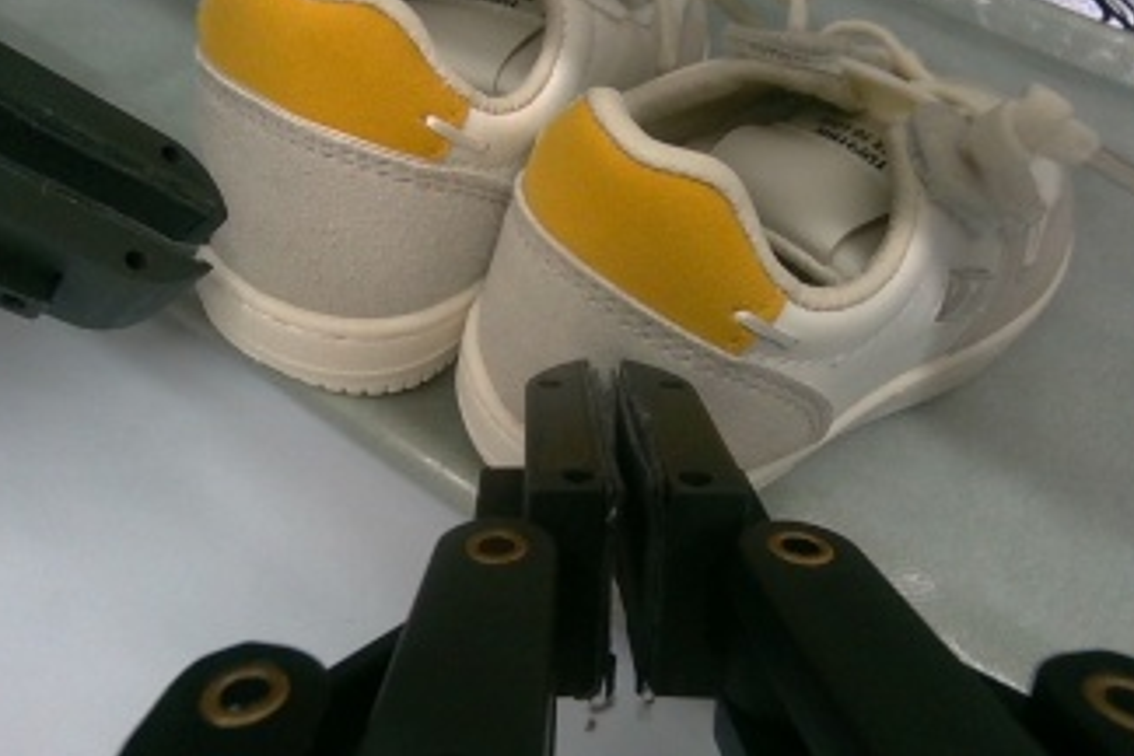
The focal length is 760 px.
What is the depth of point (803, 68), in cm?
10.8
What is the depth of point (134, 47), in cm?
21.1
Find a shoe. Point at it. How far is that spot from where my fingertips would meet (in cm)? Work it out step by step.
Where the fingertips would meet: at (587, 439), depth ≈ 11.2 cm
Shoe: at (813, 257), depth ≈ 12.1 cm
Ahead = object depth - fingertip depth = 12.1 - 11.2 = 0.9 cm
Right of the fingertips ≈ 3.7 cm
Down from the fingertips ≈ -2.8 cm
Total distance = √(ahead² + right² + down²) = √(0.9² + 3.7² + (-2.8)²) = 4.7 cm
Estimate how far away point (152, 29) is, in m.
0.22
